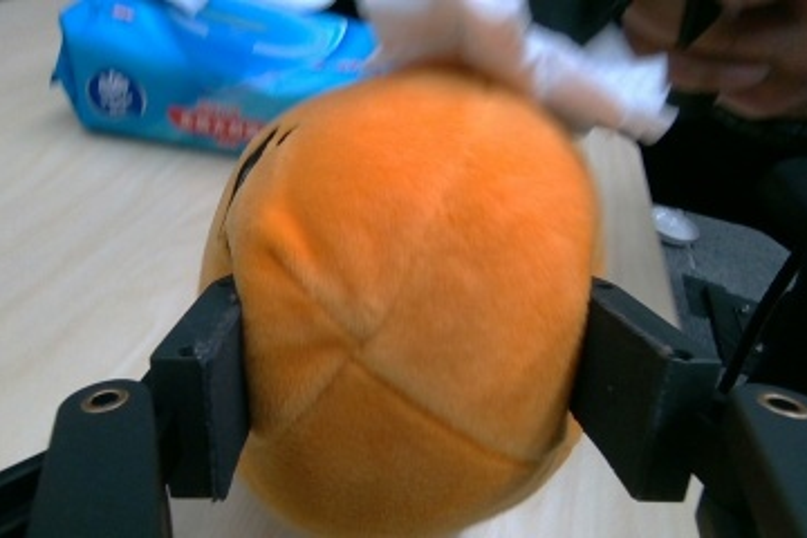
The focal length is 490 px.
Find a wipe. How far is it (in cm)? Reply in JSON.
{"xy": [530, 52], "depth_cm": 9.7}
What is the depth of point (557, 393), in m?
0.080
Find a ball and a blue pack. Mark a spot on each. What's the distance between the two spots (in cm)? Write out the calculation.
Ball: at (406, 303), depth ≈ 7.3 cm
Blue pack: at (216, 72), depth ≈ 26.9 cm
Gap across the image ≈ 14.5 cm
Depth gap = 26.9 - 7.3 = 19.6 cm
Distance = sqrt(gap across the image^2 + depth gap^2) = sqrt(14.5^2 + 19.6^2) = 24.4 cm
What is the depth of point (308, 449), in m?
0.079
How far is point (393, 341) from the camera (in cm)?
7.3
